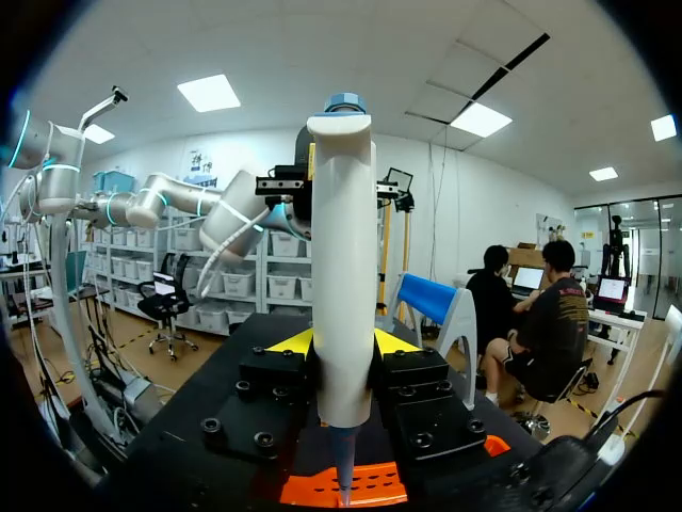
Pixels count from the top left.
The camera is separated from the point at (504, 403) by 105.6 cm.
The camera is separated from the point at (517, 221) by 300.4 cm.
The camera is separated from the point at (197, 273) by 205.8 cm.
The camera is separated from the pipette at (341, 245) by 8.1 cm.
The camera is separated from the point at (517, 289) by 171.6 cm.
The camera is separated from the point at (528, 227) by 303.8 cm.
